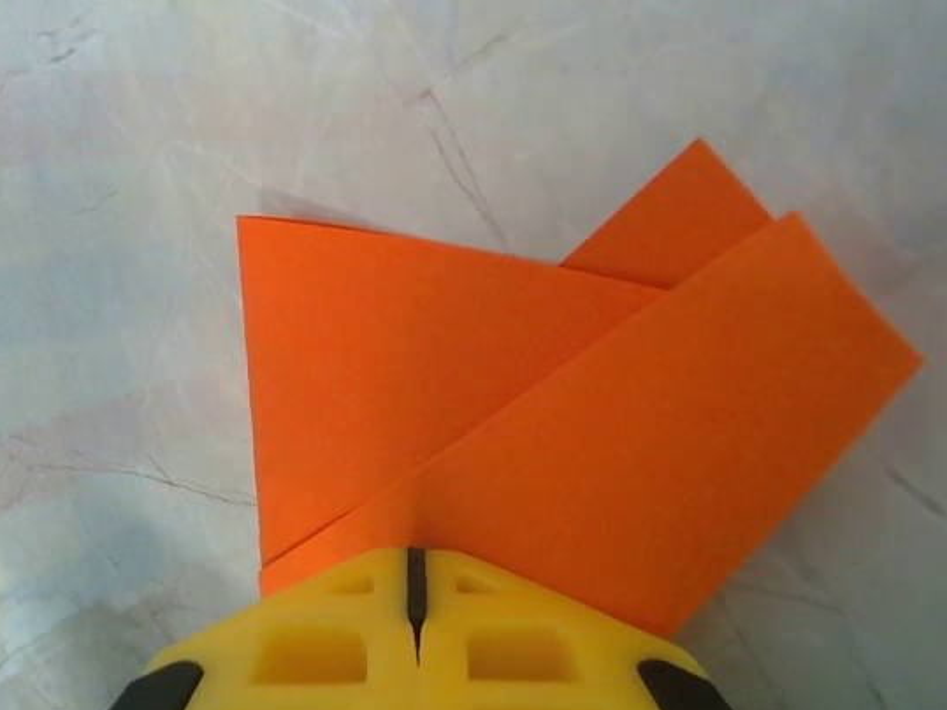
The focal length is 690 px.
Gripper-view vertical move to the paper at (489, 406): up
